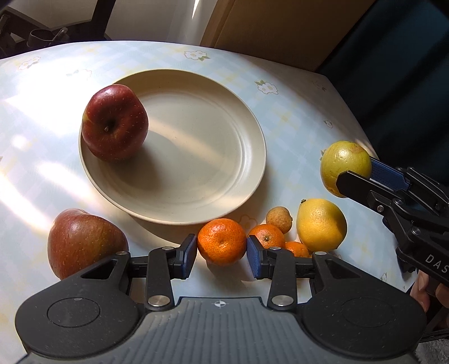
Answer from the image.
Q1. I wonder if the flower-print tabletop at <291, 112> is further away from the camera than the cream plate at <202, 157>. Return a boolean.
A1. True

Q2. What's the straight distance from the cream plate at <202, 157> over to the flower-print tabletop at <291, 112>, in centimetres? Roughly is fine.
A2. 20

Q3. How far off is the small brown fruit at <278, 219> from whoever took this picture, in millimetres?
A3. 199

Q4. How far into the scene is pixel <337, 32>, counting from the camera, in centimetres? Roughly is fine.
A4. 34

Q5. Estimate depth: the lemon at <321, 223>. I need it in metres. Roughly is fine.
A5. 0.19

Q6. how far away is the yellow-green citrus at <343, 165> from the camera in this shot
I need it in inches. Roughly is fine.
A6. 5

